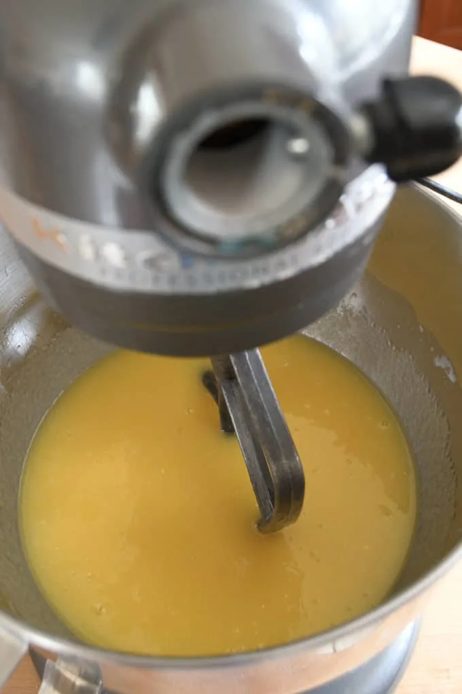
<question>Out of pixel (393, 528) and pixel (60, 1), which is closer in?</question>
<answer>pixel (60, 1)</answer>
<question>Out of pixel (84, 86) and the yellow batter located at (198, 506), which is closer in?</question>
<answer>pixel (84, 86)</answer>
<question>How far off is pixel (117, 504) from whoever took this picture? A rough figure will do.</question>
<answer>54 centimetres</answer>
